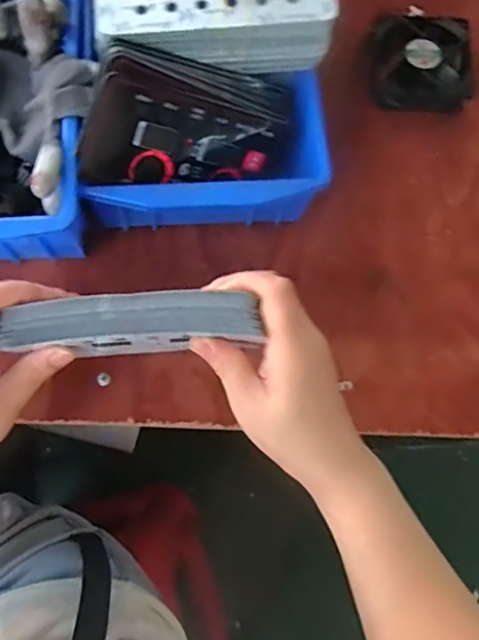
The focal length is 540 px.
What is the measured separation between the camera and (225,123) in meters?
0.373

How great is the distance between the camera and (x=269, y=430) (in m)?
0.311

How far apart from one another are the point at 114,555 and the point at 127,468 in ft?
1.916

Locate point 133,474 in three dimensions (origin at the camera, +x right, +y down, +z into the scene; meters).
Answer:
(-0.209, 0.297, 1.053)

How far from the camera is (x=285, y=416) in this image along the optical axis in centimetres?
30.6

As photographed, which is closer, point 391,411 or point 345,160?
point 391,411

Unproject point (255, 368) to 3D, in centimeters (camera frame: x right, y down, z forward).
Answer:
(0.8, 2.7, 32.1)

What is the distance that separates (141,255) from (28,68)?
0.547ft

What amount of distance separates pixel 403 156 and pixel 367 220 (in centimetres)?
6.7

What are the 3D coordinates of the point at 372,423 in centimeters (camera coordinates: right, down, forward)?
(9.4, 7.4, 41.5)

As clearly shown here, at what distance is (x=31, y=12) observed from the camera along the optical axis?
342 millimetres

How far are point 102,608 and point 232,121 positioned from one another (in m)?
0.355

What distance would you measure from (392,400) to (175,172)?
0.228m

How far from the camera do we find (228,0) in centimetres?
34.1

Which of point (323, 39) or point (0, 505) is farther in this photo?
point (0, 505)

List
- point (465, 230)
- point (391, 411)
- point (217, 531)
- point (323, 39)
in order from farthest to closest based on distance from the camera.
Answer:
point (217, 531) > point (465, 230) > point (391, 411) > point (323, 39)

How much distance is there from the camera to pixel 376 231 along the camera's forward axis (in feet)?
1.485

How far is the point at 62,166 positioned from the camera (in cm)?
34.8

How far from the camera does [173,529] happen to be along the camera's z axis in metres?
0.864

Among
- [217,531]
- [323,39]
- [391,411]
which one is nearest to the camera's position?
[323,39]

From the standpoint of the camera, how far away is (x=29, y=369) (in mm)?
311

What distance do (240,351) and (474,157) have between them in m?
0.290

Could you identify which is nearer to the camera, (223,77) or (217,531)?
(223,77)
